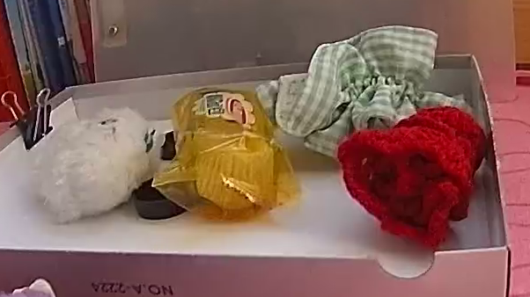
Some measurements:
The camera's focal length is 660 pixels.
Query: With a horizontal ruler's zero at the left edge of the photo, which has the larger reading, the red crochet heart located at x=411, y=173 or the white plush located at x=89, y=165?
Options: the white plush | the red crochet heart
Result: the red crochet heart
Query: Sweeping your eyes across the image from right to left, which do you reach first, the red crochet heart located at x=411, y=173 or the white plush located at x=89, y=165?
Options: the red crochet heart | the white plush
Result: the red crochet heart
